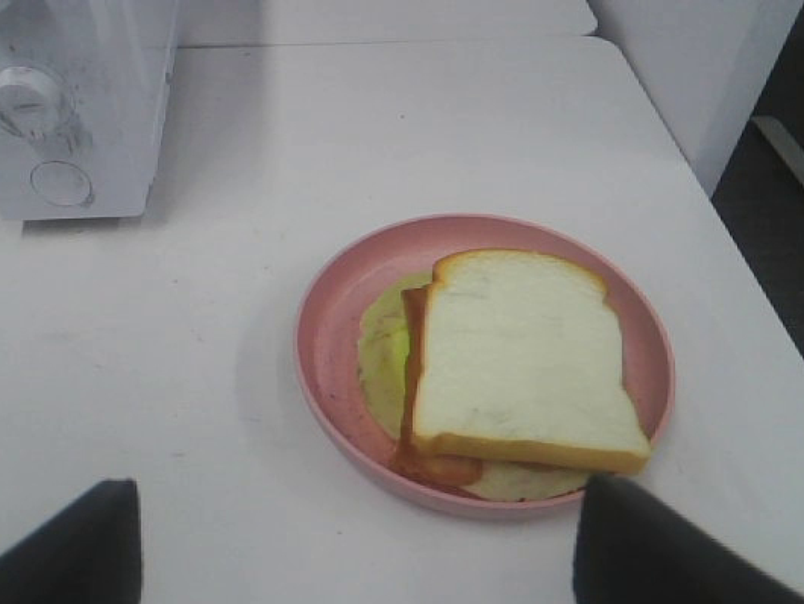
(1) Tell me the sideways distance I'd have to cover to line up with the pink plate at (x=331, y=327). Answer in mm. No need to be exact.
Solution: left by 10 millimeters
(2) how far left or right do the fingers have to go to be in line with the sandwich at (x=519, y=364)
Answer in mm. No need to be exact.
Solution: right by 86 millimeters
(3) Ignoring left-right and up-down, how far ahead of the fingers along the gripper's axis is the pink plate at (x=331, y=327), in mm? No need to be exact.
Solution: approximately 323 millimeters
